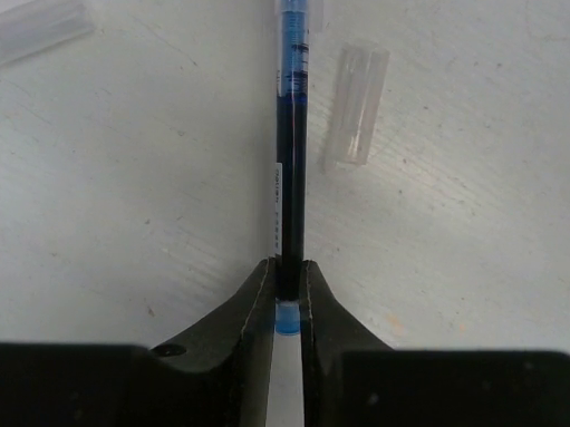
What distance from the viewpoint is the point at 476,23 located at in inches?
5.99

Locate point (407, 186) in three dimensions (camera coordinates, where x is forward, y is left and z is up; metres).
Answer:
(0.159, -0.045, 0.010)

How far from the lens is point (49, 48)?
15.3cm

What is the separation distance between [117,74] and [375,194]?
0.100 m

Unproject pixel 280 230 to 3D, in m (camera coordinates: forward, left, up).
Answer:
(0.149, 0.001, -0.006)

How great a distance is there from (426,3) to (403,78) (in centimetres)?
2.7

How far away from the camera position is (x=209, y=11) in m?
0.152

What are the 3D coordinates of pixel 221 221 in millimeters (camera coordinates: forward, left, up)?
(161, 23, -3)

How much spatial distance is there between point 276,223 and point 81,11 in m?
0.097

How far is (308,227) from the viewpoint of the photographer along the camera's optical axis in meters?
0.161

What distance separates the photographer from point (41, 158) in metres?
0.158

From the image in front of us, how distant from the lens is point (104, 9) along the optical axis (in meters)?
0.152

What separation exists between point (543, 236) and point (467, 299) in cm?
3.8

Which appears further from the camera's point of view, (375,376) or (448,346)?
(448,346)

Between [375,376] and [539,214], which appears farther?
[539,214]

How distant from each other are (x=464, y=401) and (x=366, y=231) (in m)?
0.132

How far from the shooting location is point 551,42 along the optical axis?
153 mm

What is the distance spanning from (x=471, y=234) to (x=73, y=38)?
15.8cm

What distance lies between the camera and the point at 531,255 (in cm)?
16.3

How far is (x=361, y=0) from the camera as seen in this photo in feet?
0.496
